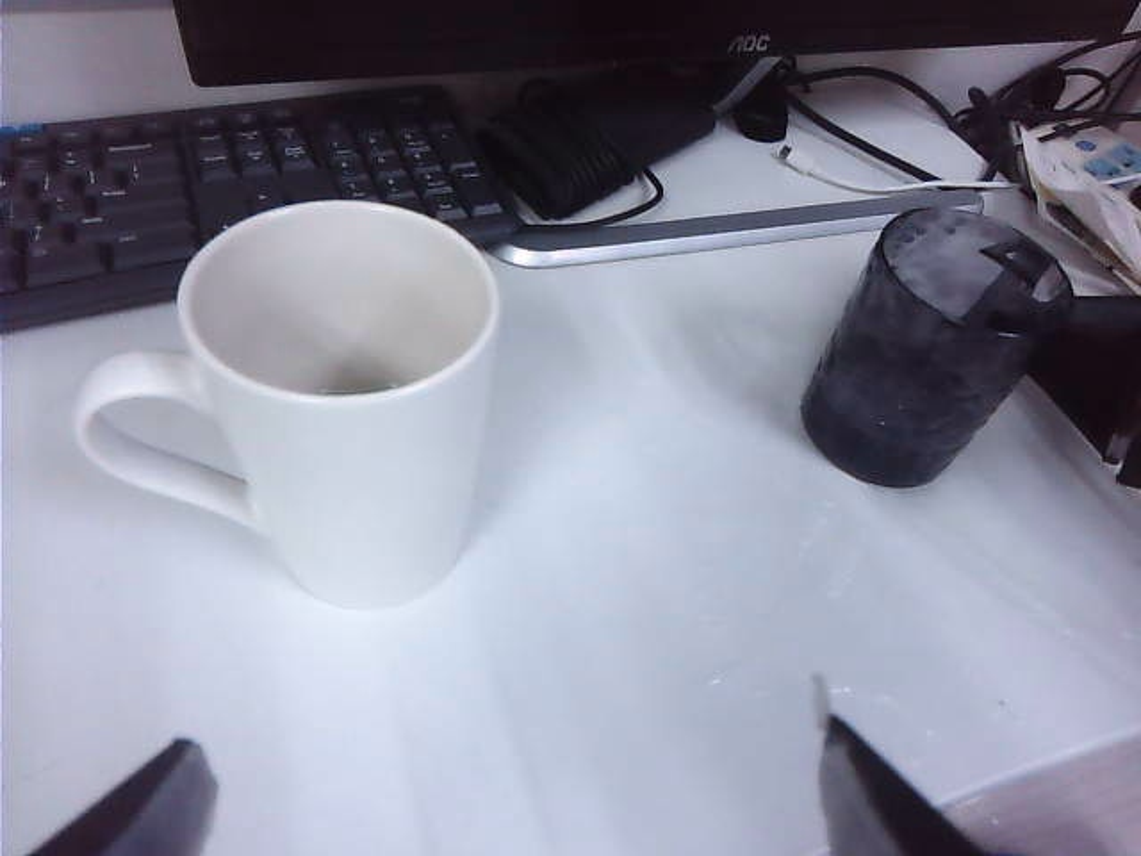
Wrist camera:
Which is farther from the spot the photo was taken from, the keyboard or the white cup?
the keyboard
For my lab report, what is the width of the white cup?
10.2 cm
